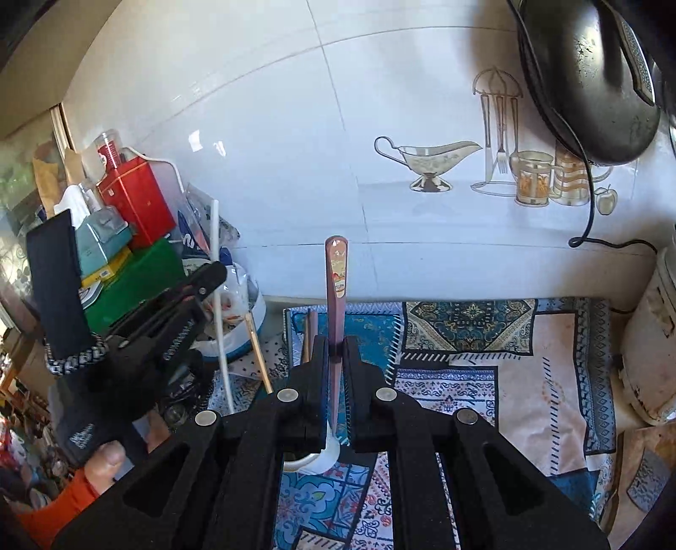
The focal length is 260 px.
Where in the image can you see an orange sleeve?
[55,503]

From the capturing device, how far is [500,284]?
0.36 m

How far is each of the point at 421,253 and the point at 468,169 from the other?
14.9 centimetres

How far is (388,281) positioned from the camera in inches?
17.20

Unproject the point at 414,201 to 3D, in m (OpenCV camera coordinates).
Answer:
(0.114, -0.106, 0.330)

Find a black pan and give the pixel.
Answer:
[590,76]

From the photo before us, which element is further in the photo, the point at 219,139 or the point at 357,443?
the point at 219,139

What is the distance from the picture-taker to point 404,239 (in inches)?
14.72

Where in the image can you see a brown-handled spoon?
(336, 271)

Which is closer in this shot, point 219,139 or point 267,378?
point 267,378

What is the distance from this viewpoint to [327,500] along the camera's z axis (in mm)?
263

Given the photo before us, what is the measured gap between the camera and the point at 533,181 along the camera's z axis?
0.24m

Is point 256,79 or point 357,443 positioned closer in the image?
point 357,443

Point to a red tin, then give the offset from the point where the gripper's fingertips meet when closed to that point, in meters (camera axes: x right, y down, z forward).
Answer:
[139,202], offset (-0.399, -0.197, 0.291)

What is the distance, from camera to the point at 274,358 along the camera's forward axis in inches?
18.74

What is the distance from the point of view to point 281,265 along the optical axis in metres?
0.49

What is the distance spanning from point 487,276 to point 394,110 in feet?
0.92

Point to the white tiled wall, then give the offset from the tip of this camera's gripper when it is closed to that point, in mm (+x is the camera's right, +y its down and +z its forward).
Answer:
(262,139), offset (-101, -242, 206)

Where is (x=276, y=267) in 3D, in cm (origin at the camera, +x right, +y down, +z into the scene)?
(-10.7, -2.5, 50.3)

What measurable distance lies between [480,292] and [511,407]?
19.8cm

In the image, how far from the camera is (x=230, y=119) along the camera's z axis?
12.69 inches

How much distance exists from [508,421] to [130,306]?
68.5 centimetres

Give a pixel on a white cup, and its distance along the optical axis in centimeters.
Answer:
(299, 464), 23.8 centimeters
